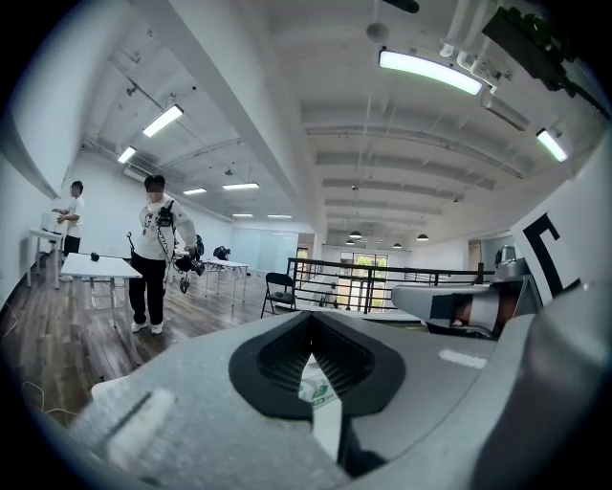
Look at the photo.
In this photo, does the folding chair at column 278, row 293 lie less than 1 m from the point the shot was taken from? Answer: Nope.
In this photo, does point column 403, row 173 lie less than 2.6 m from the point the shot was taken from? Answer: Nope.
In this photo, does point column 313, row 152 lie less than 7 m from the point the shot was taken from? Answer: Yep.
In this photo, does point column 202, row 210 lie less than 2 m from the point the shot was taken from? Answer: Nope.
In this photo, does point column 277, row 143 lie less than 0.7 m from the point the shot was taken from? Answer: Nope.
